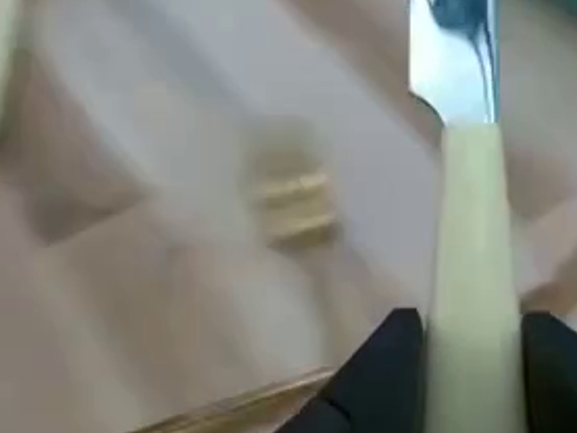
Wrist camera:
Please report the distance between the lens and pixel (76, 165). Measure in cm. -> About 25.3 cm.
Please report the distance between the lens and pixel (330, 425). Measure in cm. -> About 6.8 cm.
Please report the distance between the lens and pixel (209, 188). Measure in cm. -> About 24.3 cm.
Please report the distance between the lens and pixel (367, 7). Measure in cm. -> About 29.4 cm.
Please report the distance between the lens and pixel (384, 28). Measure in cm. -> About 28.5 cm.
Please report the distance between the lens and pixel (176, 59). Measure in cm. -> About 28.2 cm.
